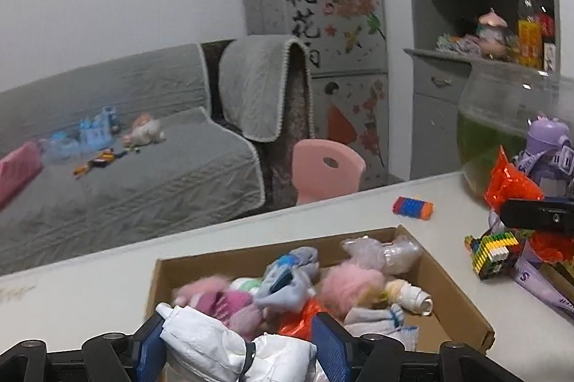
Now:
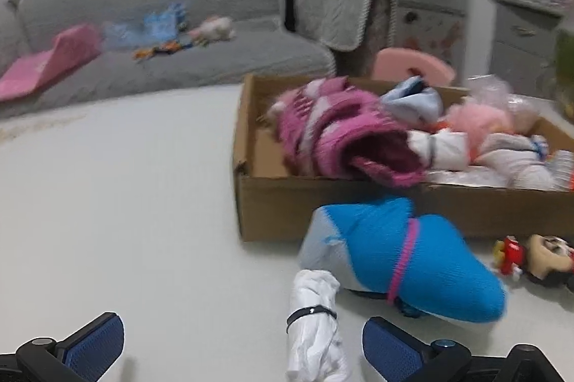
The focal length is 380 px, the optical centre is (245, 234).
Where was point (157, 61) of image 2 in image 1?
[94, 175]
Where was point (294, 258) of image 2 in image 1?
out of view
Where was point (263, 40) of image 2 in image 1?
[191, 136]
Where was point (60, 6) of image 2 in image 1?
[0, 117]
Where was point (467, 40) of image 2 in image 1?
[390, 97]
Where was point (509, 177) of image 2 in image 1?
hidden
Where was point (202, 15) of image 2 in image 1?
[134, 114]
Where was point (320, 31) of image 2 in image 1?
[242, 124]
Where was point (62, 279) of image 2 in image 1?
out of view
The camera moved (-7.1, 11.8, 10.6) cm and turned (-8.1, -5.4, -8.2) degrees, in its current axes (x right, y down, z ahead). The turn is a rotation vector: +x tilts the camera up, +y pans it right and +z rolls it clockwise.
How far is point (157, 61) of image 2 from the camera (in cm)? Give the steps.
In image 1: (94, 175)
Lens distortion: too large to triangulate
Estimated depth ≈ 107.0 cm
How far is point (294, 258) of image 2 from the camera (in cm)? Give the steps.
In image 1: out of view, so can't triangulate
Estimated depth ≈ 21.8 cm
